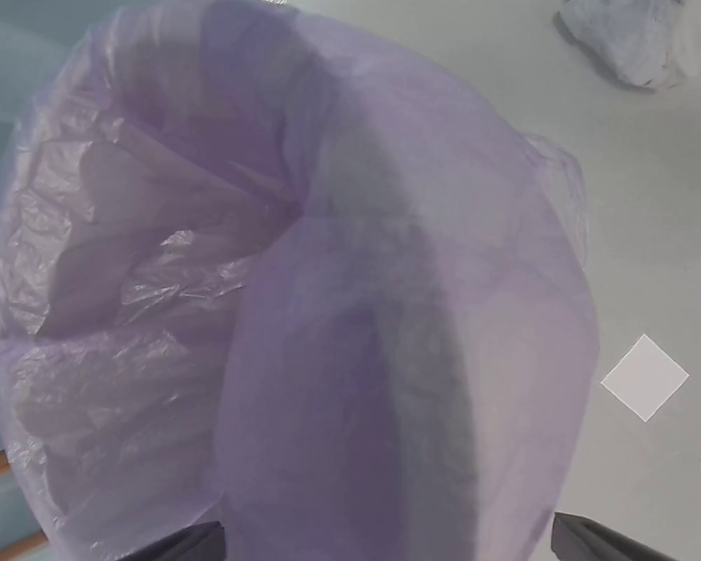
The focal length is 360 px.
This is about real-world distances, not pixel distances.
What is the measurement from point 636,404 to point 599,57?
0.27m

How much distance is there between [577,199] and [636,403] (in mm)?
160

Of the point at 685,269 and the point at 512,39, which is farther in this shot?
the point at 512,39

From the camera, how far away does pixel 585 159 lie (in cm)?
23.6

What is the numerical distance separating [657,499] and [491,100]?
0.35 metres

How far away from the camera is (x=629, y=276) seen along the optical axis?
8.59 inches

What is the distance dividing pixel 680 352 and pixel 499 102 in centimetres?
23.6

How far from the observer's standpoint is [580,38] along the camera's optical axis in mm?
229

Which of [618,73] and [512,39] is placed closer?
[618,73]

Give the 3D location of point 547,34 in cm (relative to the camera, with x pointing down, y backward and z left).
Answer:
(-20.9, -24.9, -15.2)

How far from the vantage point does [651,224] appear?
212mm

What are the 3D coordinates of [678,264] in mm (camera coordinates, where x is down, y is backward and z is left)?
(-22, -200, -232)

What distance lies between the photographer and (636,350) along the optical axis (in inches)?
8.35

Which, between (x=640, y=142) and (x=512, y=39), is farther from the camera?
(x=512, y=39)

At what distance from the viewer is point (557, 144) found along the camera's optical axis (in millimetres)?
247

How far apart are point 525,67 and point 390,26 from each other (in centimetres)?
13.3

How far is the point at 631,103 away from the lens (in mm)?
218

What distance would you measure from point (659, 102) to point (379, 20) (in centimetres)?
25.5

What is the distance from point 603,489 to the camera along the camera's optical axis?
0.696ft

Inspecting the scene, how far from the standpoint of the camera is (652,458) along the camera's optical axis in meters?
0.20

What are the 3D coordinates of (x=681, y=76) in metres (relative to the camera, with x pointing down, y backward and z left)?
(-0.159, -0.184, -0.225)
